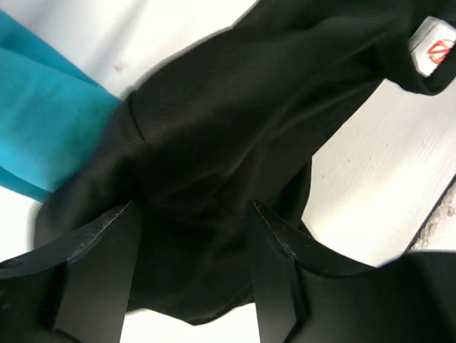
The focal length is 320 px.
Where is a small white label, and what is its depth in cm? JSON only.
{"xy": [432, 41], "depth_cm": 19.2}
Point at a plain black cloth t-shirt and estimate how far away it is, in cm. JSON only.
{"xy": [221, 128], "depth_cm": 13.9}
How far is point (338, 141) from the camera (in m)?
0.393
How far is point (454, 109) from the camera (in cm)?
37.3
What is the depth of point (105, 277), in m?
0.098
